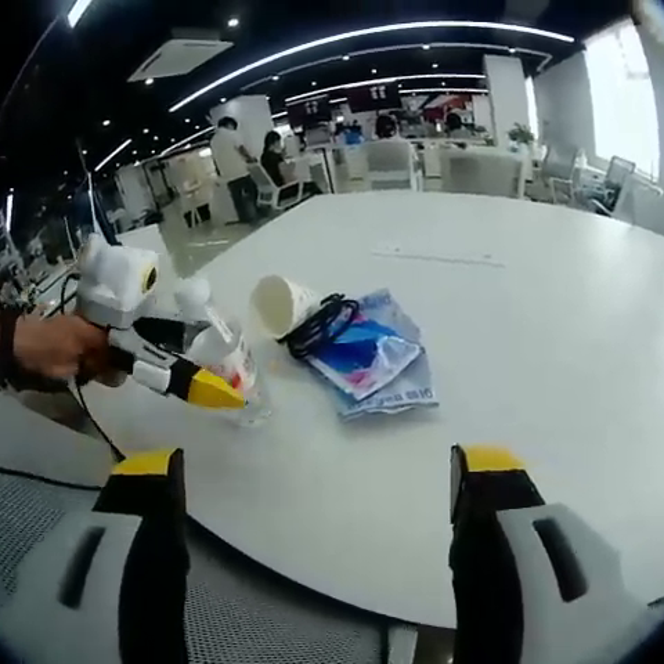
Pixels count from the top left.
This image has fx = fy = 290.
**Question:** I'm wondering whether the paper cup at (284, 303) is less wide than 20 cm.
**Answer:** yes

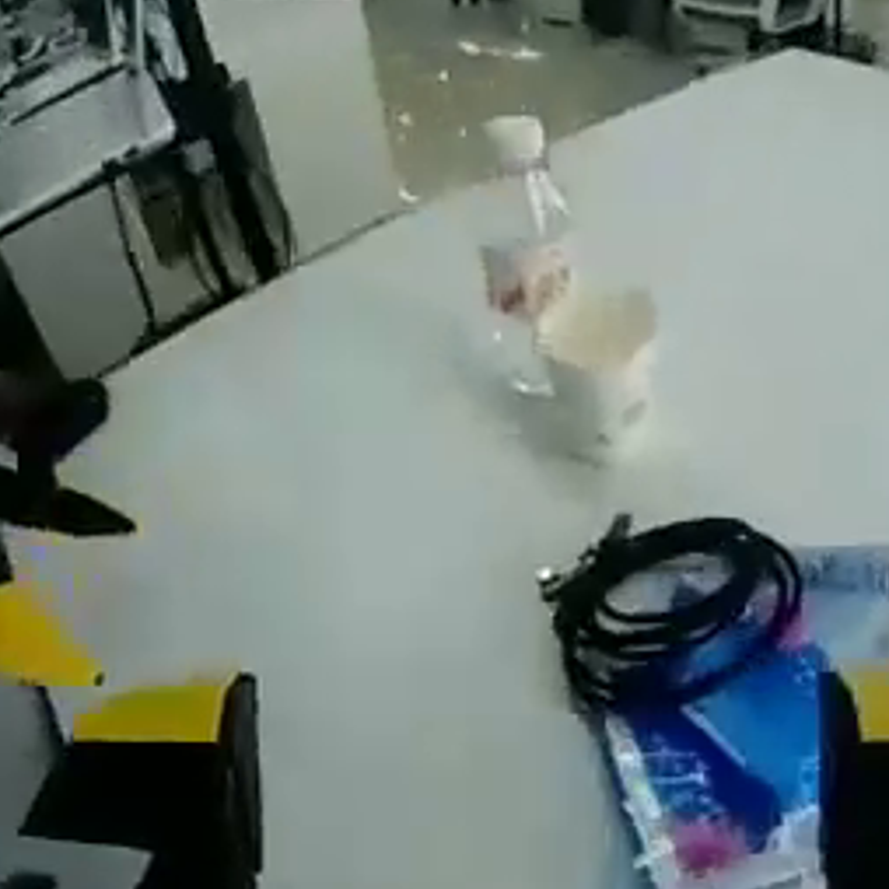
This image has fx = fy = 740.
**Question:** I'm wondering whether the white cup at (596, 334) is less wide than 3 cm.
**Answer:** no

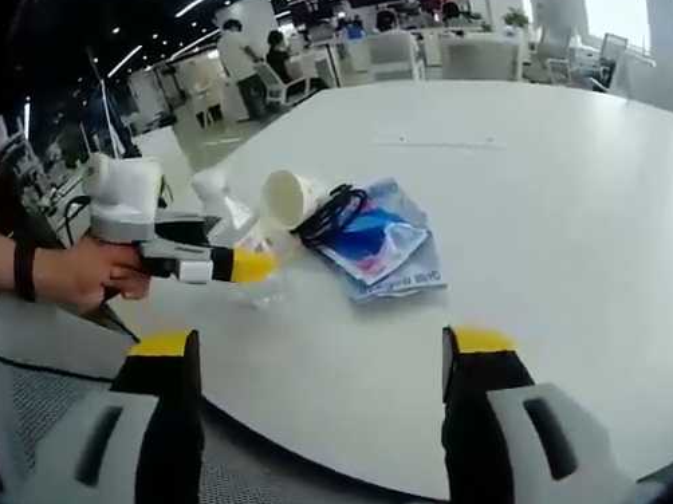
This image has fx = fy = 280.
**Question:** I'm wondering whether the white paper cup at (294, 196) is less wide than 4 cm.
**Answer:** no

